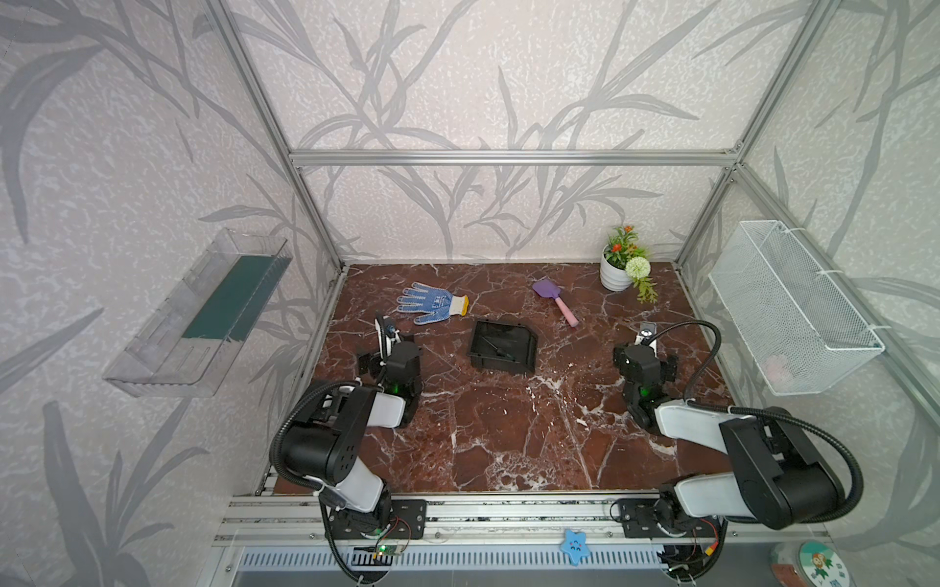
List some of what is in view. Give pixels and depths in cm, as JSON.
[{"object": "purple pink toy spatula", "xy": [544, 286], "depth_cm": 116.9}, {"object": "potted artificial flower plant", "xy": [626, 263], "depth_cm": 103.6}, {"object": "blue white work glove", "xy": [434, 304], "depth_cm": 111.7}, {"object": "white wire mesh basket", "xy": [804, 335], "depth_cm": 64.3}]
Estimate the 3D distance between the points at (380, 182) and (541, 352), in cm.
67.1
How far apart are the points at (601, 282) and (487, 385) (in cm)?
50.9
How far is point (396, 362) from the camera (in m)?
0.712
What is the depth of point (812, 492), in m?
0.433
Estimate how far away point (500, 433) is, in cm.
87.3
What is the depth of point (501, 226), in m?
1.171
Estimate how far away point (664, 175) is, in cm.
103.7
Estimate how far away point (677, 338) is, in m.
1.045
